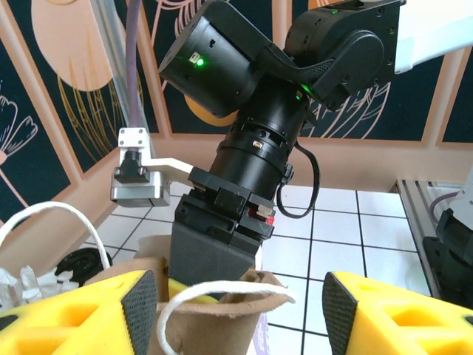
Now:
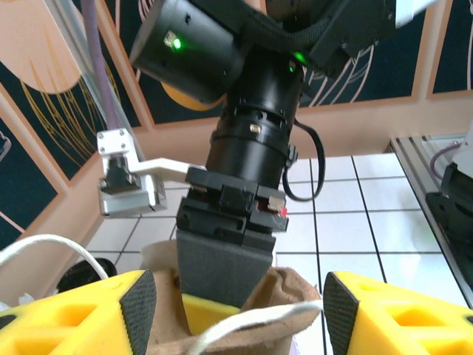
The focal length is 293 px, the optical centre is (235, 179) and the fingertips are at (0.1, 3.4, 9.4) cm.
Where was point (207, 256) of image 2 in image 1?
[196, 248]
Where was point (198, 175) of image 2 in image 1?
[200, 175]
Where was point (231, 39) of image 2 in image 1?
[247, 65]
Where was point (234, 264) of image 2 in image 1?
[219, 259]
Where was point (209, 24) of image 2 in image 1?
[230, 50]
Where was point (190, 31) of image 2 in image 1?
[213, 53]
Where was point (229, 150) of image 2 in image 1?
[232, 160]
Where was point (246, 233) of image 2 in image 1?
[234, 234]
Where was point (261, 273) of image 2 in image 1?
[242, 271]
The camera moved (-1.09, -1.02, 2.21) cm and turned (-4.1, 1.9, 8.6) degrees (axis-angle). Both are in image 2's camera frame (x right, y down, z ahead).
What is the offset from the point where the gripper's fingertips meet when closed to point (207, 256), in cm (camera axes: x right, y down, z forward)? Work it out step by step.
Same point in image 1: (196, 248)
Lens distortion: small
With the camera's turn undone = (196, 248) rotated by (4.1, -1.9, -8.6) degrees = (196, 232)
Parallax in y = 232 - 256 = -24 px
Pixels from centre = 232 - 179 = 53 px
Depth = (focal length · move down - pixels from centre · move ahead) / parallax = (293 · (-1.02) - 53 · 2.21) / (-24) = (-298.86 - 117.13) / (-24) = -415.99 / (-24) = 17.3 cm
Right of the camera = (x - centre x) · depth / focal length = (207 - 235) · 17.3 / 293 = -1.7 cm
Down from the camera = (y - centre y) · depth / focal length = (256 - 179) · 17.3 / 293 = 4.5 cm
Offset = (right, down, depth) - fingertips = (-1.7, 4.5, 17.3) - (0.1, 3.4, 9.4) = (-1.8, 1.1, 7.9) cm
Between the fingers? no
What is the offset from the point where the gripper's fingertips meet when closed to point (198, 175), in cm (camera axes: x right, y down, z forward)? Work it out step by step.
Same point in image 1: (200, 175)
Lens distortion: small
With the camera's turn undone = (200, 175) rotated by (4.1, -1.9, -8.6) degrees = (188, 160)
Parallax in y = 160 - 175 = -15 px
Pixels from centre = 160 - 179 = -19 px
Depth = (focal length · move down - pixels from centre · move ahead) / parallax = (293 · (-1.02) - (-19) · 2.21) / (-15) = (-298.86 - (-41.99)) / (-15) = -256.87 / (-15) = 17.1 cm
Right of the camera = (x - centre x) · depth / focal length = (198 - 235) · 17.1 / 293 = -2.2 cm
Down from the camera = (y - centre y) · depth / focal length = (175 - 179) · 17.1 / 293 = -0.2 cm
Offset = (right, down, depth) - fingertips = (-2.2, -0.2, 17.1) - (0.1, 3.4, 9.4) = (-2.3, -3.6, 7.7) cm
Between the fingers? no
